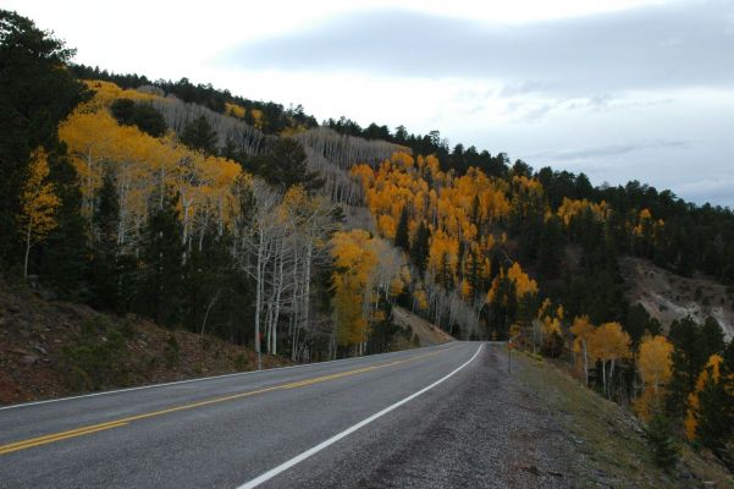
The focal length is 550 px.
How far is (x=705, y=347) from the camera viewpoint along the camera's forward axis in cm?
5881

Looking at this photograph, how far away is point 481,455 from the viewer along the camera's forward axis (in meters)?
8.12

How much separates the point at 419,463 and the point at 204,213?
40758 millimetres

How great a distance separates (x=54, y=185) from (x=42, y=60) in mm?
12440

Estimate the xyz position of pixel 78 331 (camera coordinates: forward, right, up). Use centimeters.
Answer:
(1898, -994, -301)

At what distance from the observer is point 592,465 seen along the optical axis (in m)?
8.66

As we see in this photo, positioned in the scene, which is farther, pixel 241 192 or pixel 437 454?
pixel 241 192

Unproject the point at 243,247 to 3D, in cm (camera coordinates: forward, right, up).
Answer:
(3988, -893, -22)

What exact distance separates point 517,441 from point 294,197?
2932 cm

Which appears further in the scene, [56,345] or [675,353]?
[675,353]

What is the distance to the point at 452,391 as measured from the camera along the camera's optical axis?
15.4 m

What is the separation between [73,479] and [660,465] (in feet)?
34.7

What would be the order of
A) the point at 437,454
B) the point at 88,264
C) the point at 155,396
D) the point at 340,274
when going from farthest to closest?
the point at 340,274, the point at 88,264, the point at 155,396, the point at 437,454

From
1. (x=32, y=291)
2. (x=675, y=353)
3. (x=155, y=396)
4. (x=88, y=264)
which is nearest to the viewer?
(x=155, y=396)

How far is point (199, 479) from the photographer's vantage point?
5.82 m

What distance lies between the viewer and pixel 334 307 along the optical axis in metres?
47.6

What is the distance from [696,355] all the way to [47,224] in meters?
61.4

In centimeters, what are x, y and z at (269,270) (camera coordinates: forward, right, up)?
(3922, -696, -187)

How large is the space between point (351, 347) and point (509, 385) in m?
40.8

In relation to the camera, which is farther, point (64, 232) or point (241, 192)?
point (241, 192)

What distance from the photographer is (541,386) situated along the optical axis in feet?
68.4

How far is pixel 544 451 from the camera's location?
901cm

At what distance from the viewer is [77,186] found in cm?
2625
